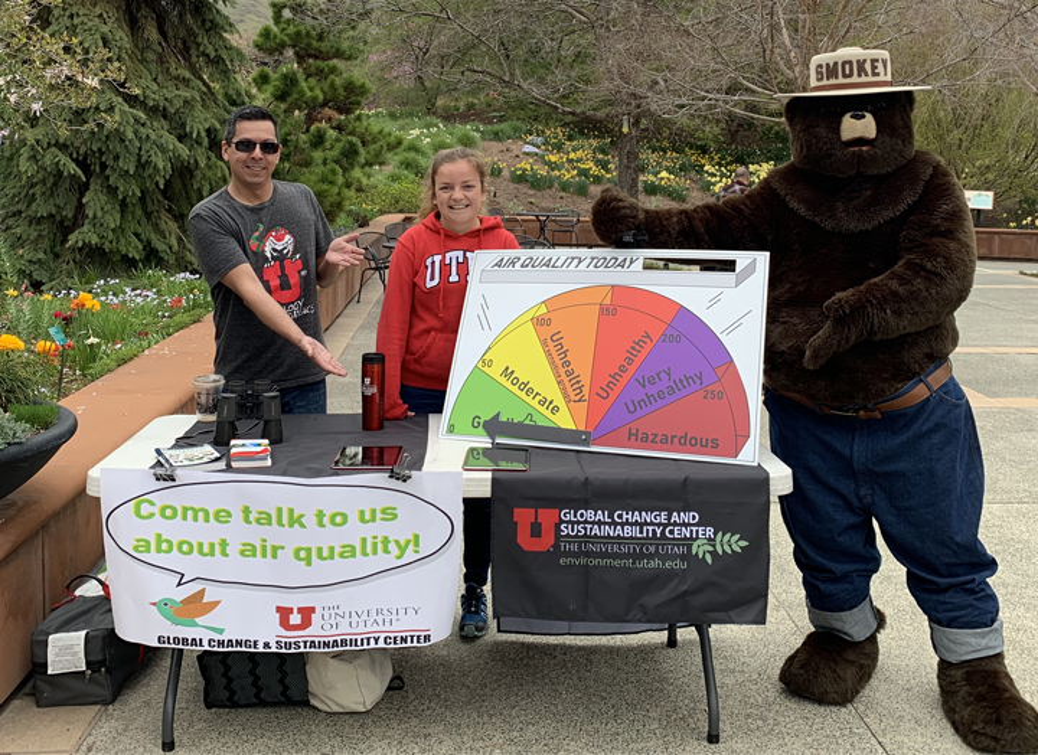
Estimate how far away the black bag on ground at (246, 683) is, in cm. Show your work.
Endpoints: (202, 680), (307, 677)
True size ≈ 32.6 cm
Size in the image = √((307 - 202)² + (680 - 677)²) = 105 px
Focal length ≈ 970 px
Depth = focal length · true size / size in the image = 970 · 32.6 / 105 = 301.2 cm
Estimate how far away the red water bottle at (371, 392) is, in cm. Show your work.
Endpoints: (373, 352), (373, 431)
True size ≈ 26.7 cm
Size in the image = 431 - 352 = 79 px
Depth = focal length · true size / size in the image = 970 · 26.7 / 79 = 327.8 cm
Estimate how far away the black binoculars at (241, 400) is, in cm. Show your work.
Endpoints: (215, 413), (281, 413)
True size ≈ 21.4 cm
Size in the image = 281 - 215 = 66 px
Depth = focal length · true size / size in the image = 970 · 21.4 / 66 = 314.5 cm
